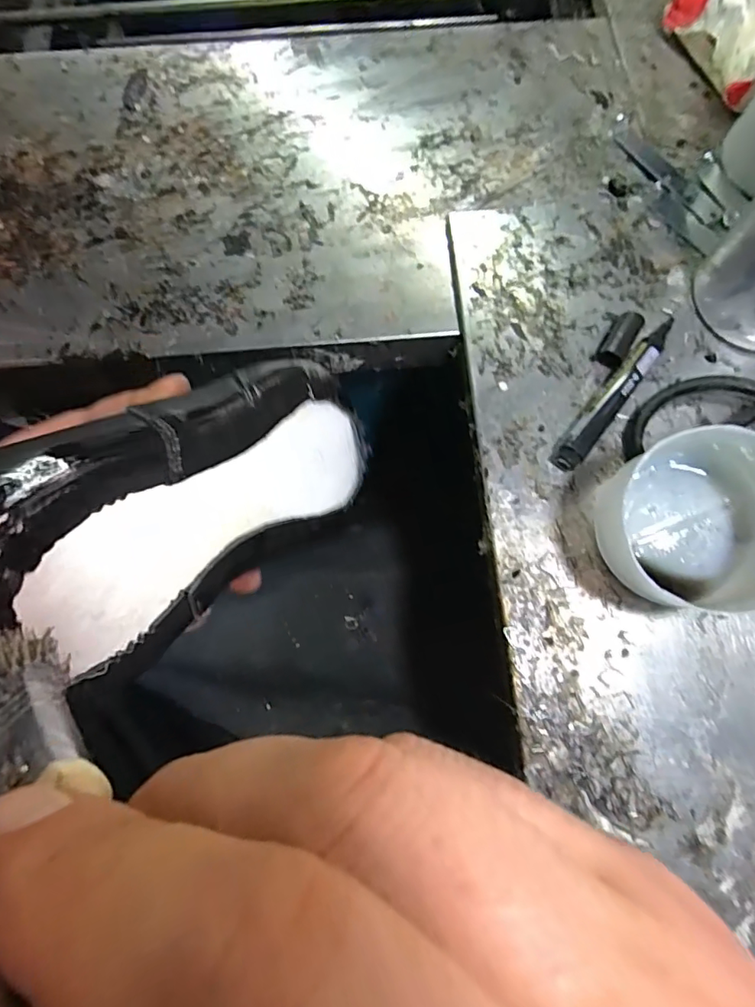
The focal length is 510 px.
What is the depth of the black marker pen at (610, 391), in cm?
32.8
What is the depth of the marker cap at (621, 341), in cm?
33.9
